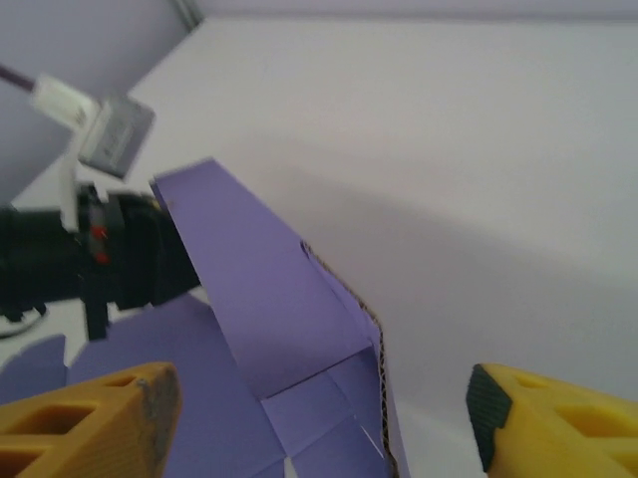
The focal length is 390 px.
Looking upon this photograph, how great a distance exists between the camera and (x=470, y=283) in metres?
0.323

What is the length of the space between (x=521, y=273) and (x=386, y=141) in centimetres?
20.7

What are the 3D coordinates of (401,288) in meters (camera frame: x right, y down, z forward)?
(0.069, 0.043, 0.337)

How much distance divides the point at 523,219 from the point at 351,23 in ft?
1.436

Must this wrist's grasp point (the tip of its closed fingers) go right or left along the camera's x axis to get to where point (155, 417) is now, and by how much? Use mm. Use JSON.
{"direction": "left", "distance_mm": 36}

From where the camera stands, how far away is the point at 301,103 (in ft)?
1.731

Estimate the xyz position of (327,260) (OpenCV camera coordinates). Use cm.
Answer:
(0.6, 2.1, 37.5)

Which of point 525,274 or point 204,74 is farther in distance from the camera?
point 204,74

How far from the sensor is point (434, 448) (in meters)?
0.265

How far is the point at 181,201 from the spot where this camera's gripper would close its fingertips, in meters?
0.163

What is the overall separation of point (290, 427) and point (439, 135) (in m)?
0.324

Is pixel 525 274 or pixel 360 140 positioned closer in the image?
pixel 525 274

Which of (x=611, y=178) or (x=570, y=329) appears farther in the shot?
(x=611, y=178)

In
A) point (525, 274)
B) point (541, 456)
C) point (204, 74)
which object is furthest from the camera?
point (204, 74)

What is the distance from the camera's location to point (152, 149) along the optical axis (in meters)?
0.567

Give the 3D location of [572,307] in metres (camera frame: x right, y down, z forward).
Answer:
(0.188, 0.052, 0.289)

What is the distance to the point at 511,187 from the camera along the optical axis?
0.361 metres

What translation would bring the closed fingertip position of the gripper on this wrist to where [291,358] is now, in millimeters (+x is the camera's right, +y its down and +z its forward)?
(-12, 9, 50)

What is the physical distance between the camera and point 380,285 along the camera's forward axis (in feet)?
1.132

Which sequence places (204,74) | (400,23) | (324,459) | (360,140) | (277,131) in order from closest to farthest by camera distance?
(324,459), (360,140), (277,131), (400,23), (204,74)

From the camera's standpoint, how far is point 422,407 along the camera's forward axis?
0.281m

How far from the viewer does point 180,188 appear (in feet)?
0.771

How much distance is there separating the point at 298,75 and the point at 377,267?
0.349 meters

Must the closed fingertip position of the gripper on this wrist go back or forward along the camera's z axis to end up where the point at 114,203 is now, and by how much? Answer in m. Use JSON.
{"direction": "forward", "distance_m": 0.130}

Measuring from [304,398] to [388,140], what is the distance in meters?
0.288

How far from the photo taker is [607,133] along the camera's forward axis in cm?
36.4
